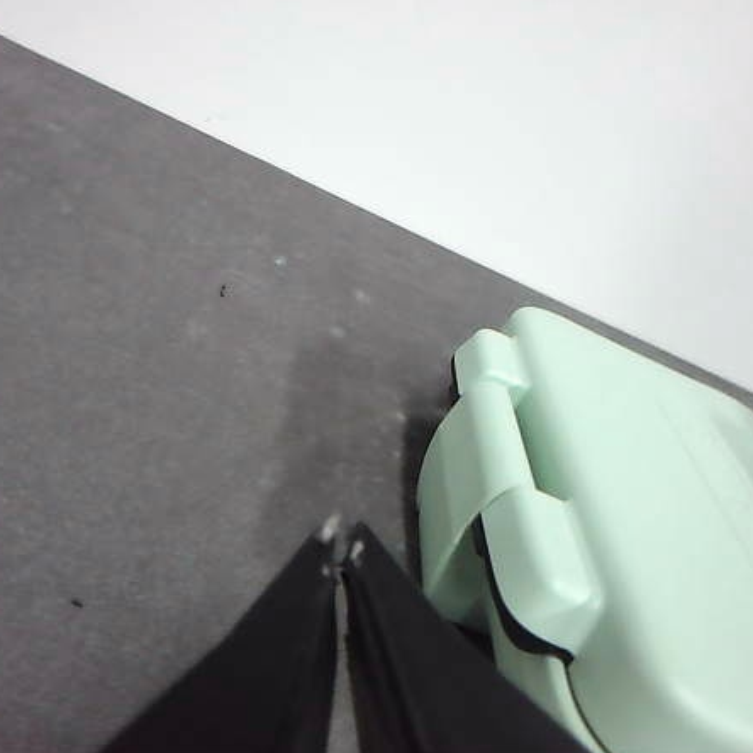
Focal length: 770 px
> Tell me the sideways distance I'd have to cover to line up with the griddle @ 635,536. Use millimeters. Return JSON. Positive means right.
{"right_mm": 97}
